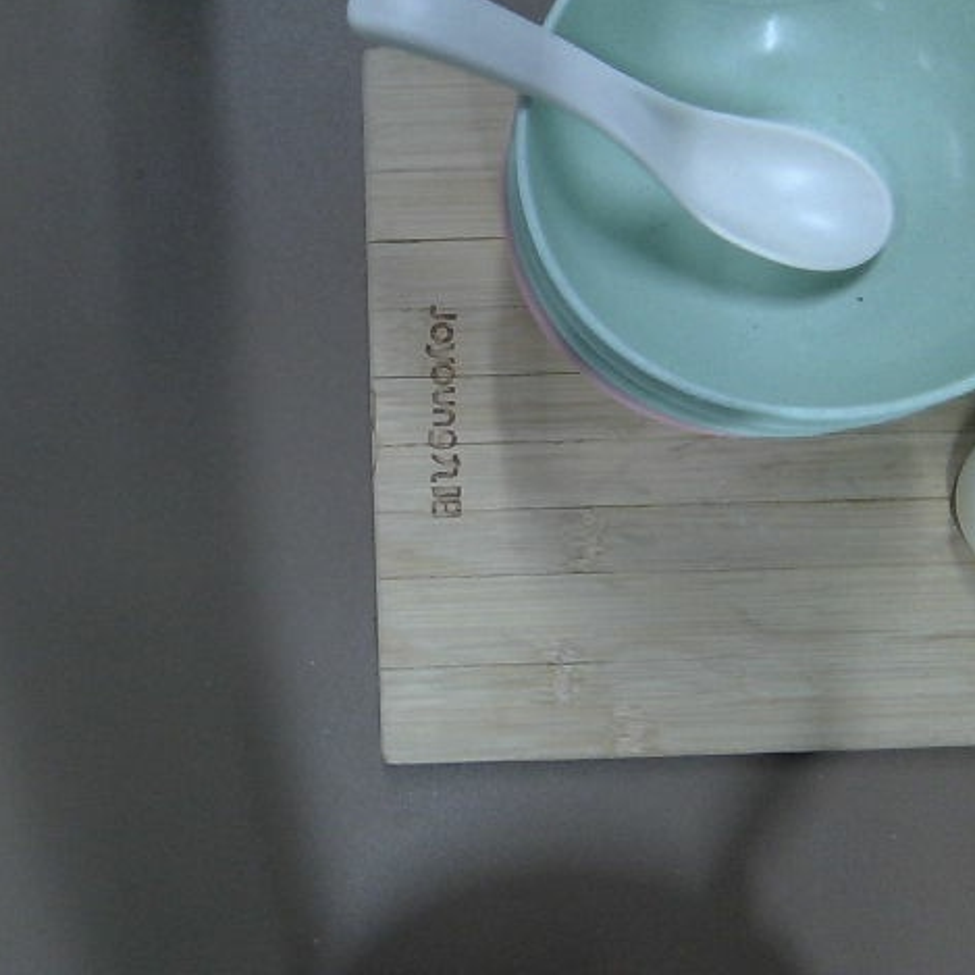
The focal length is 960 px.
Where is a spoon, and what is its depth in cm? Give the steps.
Location: (780, 190)
Opposite edges: (348, 15), (889, 235)
Size in pixels = √((889 − 348)² + (235 − 15)²) = 584 px
Actual size ≈ 15.4 cm
Distance from the camera = focal length × actual size ÷ size in pixels = 960 × 15.4 ÷ 584 = 25.3 cm
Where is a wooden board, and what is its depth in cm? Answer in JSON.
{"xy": [641, 589], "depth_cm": 33.1}
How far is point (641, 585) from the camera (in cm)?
33.1
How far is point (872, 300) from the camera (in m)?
0.258
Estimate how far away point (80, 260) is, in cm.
33.2
